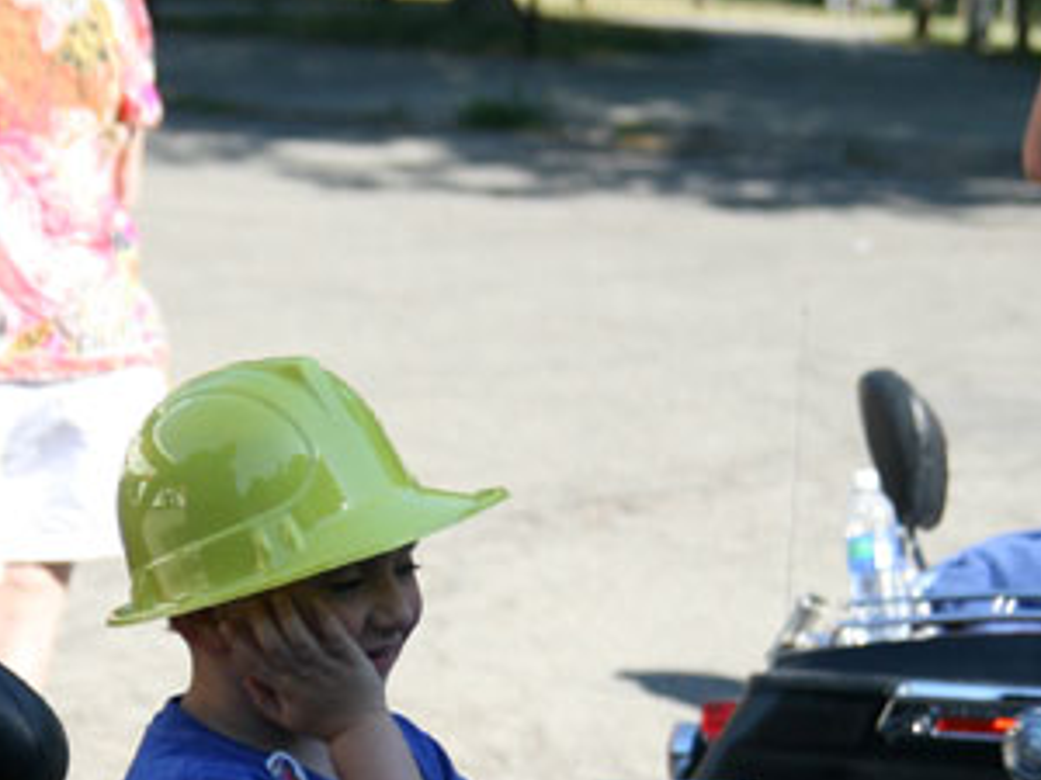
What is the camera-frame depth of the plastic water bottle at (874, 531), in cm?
481.6
